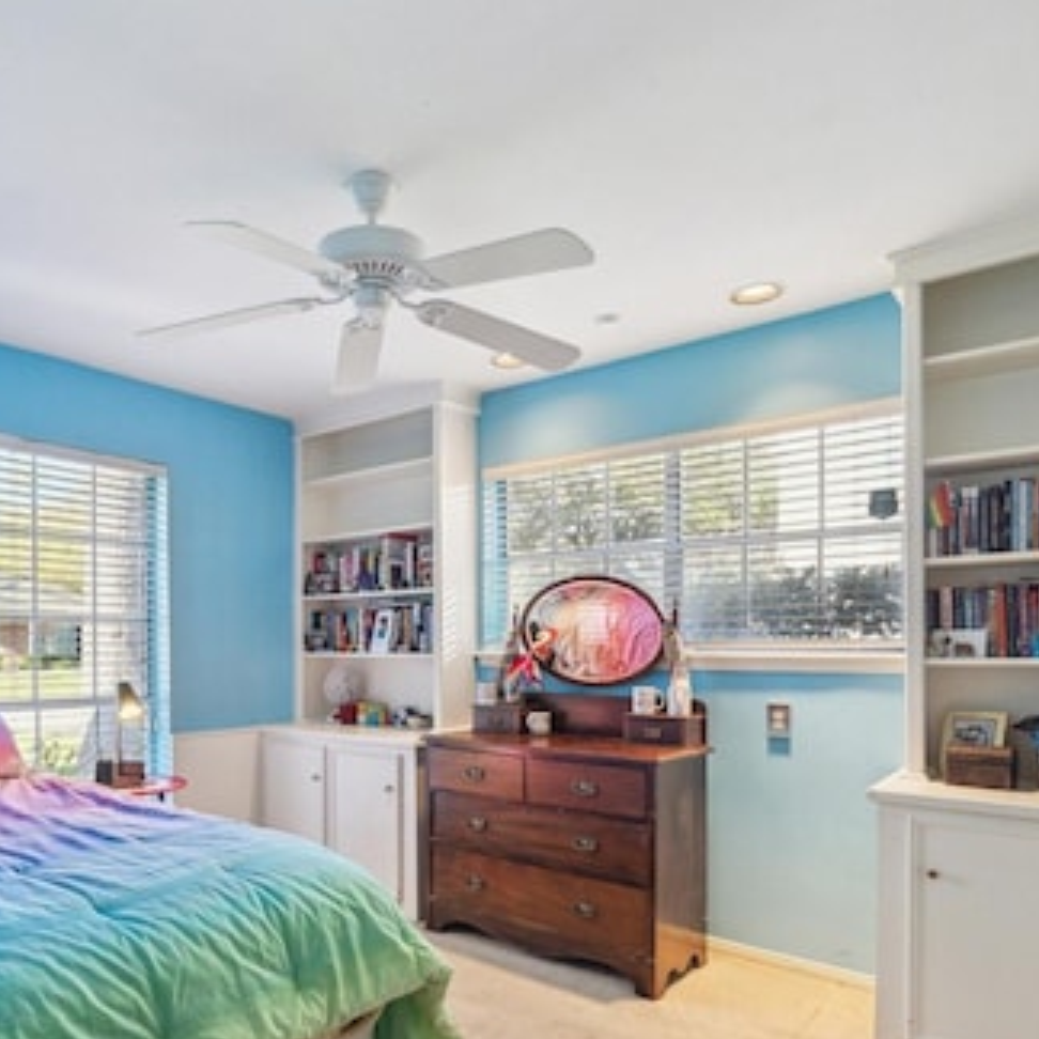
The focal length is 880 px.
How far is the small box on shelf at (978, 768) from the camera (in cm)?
256.4
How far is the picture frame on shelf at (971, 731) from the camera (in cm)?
270.1
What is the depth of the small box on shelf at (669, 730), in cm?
332.8
